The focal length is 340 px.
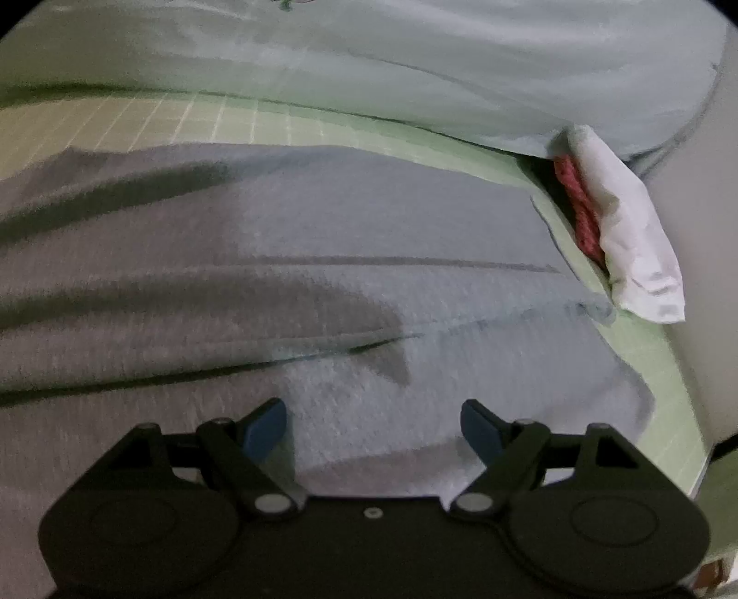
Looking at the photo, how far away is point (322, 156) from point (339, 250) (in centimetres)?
11.8

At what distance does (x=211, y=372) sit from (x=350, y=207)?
6.77 inches

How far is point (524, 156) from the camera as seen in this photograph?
0.610 m

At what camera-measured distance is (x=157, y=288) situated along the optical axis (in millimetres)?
160

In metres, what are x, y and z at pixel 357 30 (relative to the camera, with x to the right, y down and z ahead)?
(-0.017, -0.288, 0.244)

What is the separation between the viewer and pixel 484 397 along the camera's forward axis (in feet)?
0.716

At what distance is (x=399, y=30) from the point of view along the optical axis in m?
0.250

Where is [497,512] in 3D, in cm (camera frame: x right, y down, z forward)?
(2.2, 3.4, 5.3)

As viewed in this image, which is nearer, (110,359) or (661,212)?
(110,359)

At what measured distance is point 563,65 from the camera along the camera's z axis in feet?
1.003

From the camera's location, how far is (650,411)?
27.6cm

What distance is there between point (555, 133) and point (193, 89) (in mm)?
554

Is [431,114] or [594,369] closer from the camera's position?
[594,369]

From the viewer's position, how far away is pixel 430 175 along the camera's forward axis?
357 millimetres

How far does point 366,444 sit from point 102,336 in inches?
5.92

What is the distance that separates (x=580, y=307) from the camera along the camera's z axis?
0.334 metres

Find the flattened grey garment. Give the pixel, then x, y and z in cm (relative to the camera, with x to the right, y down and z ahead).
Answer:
[323, 231], at (-3.7, -6.7, 23.9)

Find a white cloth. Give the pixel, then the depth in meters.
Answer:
(632, 249), 0.394 meters

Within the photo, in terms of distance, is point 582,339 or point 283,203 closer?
point 283,203
